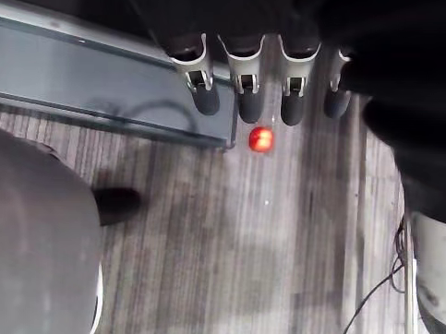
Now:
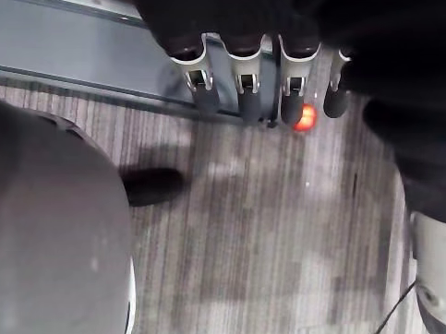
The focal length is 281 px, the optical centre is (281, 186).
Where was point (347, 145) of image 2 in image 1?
[303, 165]
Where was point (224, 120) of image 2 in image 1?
[184, 140]
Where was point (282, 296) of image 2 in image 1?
[242, 316]
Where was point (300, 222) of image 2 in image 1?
[260, 240]
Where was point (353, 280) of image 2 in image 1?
[311, 296]
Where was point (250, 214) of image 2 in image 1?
[210, 234]
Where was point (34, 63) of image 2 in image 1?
out of view
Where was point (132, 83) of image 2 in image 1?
[89, 103]
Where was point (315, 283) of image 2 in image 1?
[275, 301]
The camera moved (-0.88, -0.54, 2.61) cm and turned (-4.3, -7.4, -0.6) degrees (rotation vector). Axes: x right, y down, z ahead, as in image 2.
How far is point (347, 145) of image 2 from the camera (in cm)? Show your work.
Same point in image 1: (303, 165)
Lens distortion: small
Corrected for the turn = (303, 165) rotated by (4.3, 7.4, 0.6) degrees = (341, 143)
Shift in x = 341 - 347 = -6 px, too small to triangulate
Depth by eye ≈ 70.0 cm
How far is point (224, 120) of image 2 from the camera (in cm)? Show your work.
Same point in image 1: (184, 140)
Lens distortion: small
Corrected for the turn = (184, 140) rotated by (4.3, 7.4, 0.6) degrees = (223, 119)
Shift in x = 223 - 224 = -1 px, too small to triangulate
Depth by eye ≈ 60.0 cm
